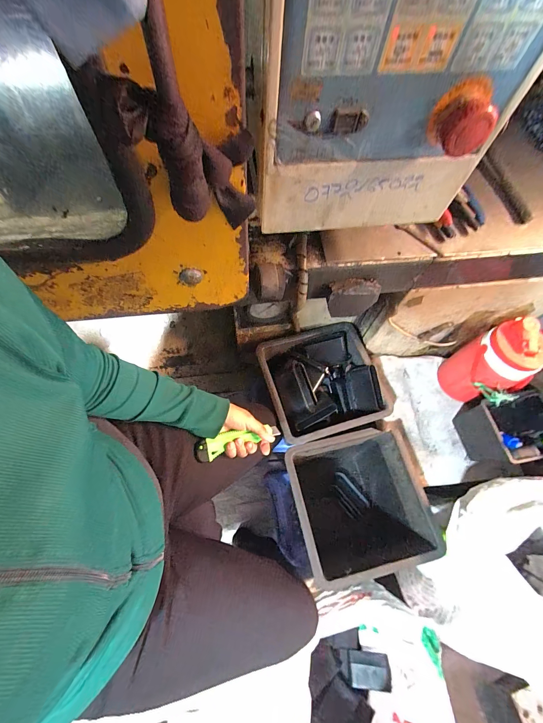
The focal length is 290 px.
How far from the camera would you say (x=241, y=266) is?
368 millimetres

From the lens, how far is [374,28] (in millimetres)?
216

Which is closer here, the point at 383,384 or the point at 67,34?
the point at 67,34

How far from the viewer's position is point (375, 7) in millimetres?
209

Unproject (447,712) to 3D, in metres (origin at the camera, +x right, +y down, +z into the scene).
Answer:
(0.321, 0.647, 0.522)

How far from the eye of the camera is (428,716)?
0.54m

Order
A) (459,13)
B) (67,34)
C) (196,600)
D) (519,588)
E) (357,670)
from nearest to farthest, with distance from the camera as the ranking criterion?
(67,34), (459,13), (196,600), (519,588), (357,670)

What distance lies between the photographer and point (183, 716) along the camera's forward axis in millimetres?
750

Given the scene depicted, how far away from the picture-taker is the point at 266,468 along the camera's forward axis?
1.04 meters

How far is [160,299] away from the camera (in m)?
0.40

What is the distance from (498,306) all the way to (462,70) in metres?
0.54

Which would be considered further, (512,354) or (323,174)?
(512,354)

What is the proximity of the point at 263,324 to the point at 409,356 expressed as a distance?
1.405 ft

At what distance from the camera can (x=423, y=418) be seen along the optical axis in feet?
2.42

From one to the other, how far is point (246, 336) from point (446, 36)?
0.58 m

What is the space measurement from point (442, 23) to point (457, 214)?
0.32 meters

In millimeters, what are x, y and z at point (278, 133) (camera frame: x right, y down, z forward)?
(5, -201, 266)

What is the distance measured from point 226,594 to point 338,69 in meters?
0.70

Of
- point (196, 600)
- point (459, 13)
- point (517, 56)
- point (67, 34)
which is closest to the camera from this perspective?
point (67, 34)

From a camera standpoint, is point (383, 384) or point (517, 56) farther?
point (383, 384)

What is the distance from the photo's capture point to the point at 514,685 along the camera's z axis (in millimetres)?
803

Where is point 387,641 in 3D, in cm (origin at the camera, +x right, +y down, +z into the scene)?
(31.1, 76.5, 77.0)

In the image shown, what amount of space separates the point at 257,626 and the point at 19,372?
0.56 metres
